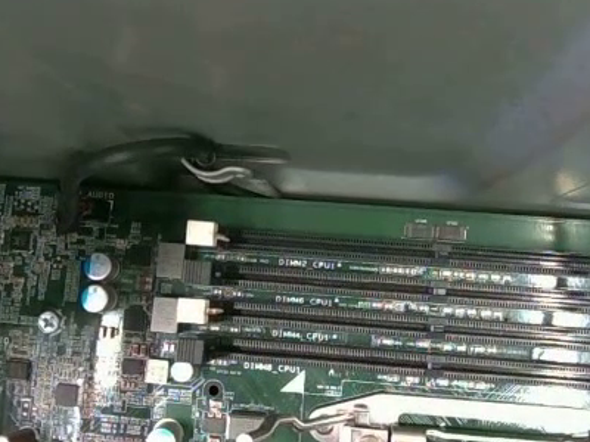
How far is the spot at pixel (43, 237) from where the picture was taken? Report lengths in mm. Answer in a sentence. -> The z-distance from the camera to the spot at pixel (43, 237) is 172 mm.
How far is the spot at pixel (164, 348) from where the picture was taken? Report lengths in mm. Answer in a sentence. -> The z-distance from the camera to the spot at pixel (164, 348) is 165 mm.
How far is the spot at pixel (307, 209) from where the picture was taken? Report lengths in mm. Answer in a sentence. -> The z-distance from the camera to the spot at pixel (307, 209) is 168 mm.
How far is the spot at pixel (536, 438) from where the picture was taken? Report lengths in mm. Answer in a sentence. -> The z-distance from the camera to the spot at pixel (536, 438) is 156 mm.
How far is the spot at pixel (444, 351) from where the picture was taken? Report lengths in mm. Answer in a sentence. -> The z-distance from the camera to the spot at pixel (444, 351) is 161 mm.
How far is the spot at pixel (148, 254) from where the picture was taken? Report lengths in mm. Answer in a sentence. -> The z-distance from the camera to the spot at pixel (148, 254) is 170 mm.
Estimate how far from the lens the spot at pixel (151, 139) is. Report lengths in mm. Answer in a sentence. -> The picture puts the spot at pixel (151, 139) at a depth of 127 mm.
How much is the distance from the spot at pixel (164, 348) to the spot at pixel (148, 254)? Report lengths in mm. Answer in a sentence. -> The spot at pixel (164, 348) and the spot at pixel (148, 254) are 28 mm apart.
